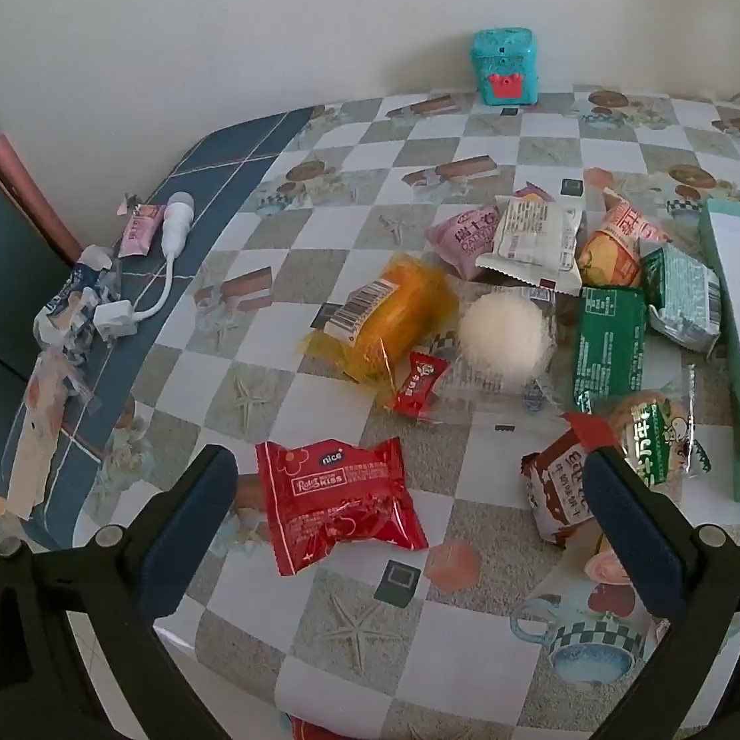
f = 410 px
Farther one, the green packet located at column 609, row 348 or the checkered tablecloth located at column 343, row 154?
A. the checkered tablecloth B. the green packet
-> A
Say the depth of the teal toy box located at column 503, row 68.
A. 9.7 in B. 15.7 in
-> B
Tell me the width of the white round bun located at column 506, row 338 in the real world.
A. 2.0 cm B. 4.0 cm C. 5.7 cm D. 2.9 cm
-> C
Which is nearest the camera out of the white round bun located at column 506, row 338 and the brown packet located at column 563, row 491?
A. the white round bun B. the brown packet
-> B
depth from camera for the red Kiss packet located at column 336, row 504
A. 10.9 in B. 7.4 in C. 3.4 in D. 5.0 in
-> B
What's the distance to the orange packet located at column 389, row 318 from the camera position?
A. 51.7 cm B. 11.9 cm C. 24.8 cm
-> C
